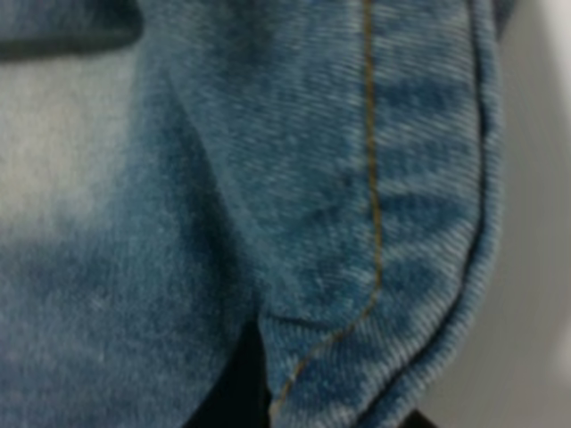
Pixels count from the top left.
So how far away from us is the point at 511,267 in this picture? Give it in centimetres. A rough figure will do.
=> ~12 centimeters
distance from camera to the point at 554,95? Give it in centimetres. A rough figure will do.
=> ~11 centimeters
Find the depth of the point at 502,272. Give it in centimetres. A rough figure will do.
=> ~12 centimeters
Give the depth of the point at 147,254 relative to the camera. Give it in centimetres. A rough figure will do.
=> ~13 centimeters
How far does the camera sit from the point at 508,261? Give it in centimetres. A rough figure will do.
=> ~12 centimeters
